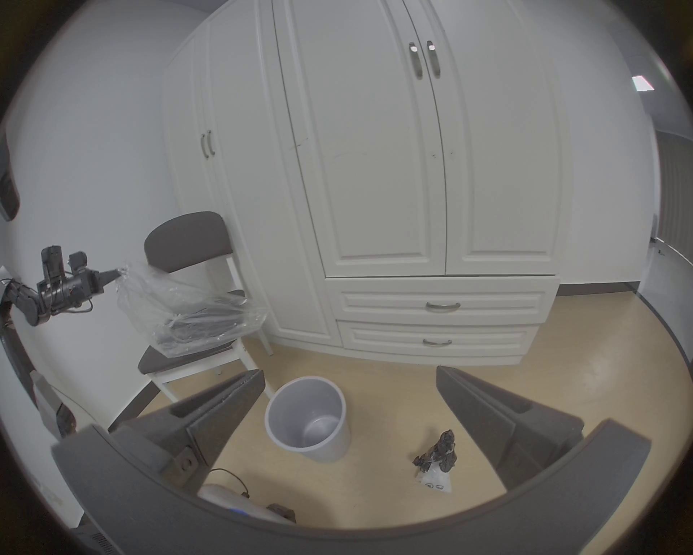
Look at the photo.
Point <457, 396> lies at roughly 70 mm from the camera.
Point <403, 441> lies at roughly 484 mm from the camera.
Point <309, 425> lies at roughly 575 mm from the camera.
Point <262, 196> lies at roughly 589 mm from the camera.
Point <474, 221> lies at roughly 430 mm from the camera.
